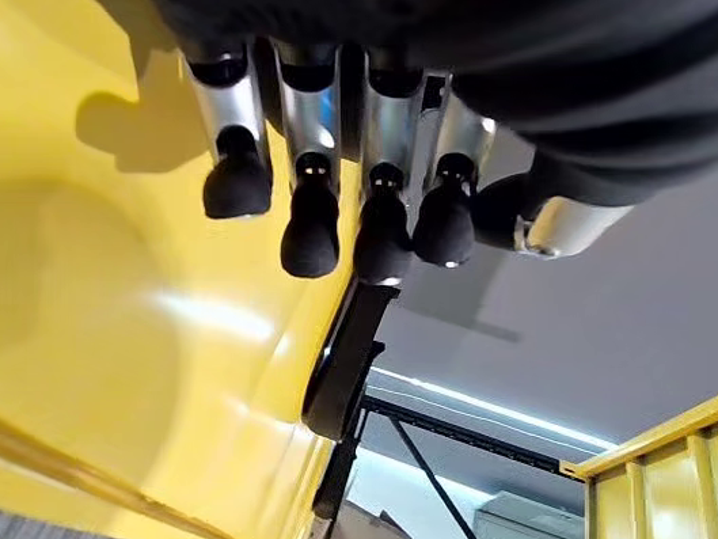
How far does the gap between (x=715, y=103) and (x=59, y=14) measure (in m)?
0.11

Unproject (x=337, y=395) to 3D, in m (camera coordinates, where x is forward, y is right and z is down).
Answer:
(0.428, -0.022, 0.131)

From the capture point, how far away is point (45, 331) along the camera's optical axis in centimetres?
10.2

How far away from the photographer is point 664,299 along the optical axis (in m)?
0.98

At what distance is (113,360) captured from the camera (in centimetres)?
12.8

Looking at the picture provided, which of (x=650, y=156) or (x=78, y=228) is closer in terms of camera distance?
(x=650, y=156)

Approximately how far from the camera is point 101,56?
9.6 centimetres

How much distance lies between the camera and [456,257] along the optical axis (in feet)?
0.36

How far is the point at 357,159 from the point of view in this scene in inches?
5.27

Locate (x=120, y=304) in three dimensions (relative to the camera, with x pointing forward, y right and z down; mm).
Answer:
(125, -72, 11)

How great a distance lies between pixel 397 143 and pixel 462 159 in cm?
1.8

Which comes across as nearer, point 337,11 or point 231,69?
point 337,11

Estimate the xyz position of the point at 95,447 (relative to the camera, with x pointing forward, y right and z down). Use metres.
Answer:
(0.130, -0.085, 0.057)

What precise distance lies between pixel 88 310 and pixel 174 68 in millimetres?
68

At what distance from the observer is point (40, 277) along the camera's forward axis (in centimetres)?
9.7

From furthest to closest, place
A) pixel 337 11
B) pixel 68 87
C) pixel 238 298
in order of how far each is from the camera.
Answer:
pixel 238 298 > pixel 68 87 > pixel 337 11

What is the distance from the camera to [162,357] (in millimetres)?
153

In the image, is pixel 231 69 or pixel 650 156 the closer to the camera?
pixel 650 156

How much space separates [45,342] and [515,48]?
0.12m

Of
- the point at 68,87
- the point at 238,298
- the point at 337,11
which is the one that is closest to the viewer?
the point at 337,11

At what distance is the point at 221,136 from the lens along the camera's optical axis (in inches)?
4.33

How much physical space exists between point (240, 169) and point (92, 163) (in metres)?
0.04
